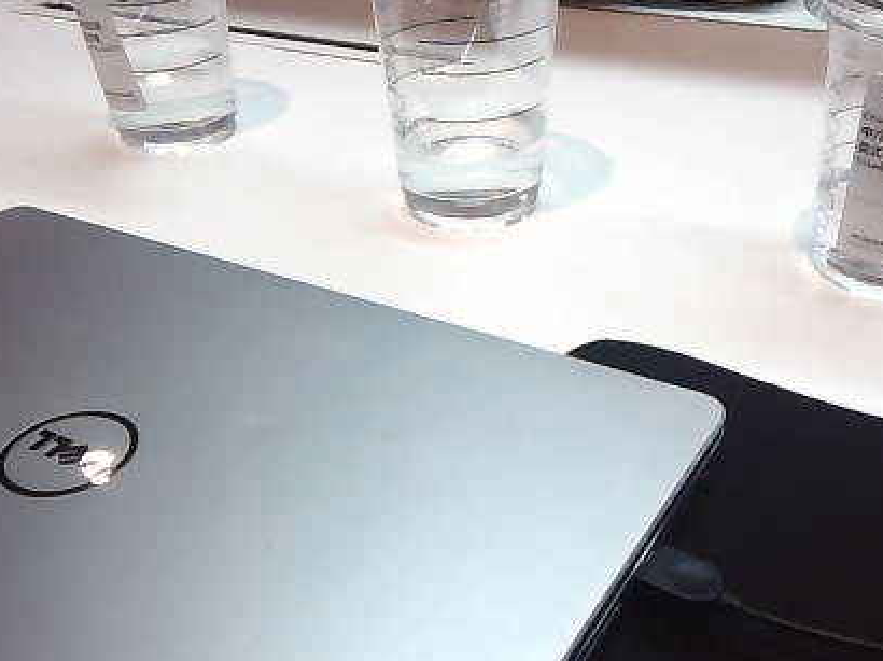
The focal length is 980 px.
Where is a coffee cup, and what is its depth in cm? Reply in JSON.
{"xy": [466, 78], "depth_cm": 40.1}
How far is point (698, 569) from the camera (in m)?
0.252
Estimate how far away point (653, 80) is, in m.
0.596
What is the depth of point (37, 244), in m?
0.405
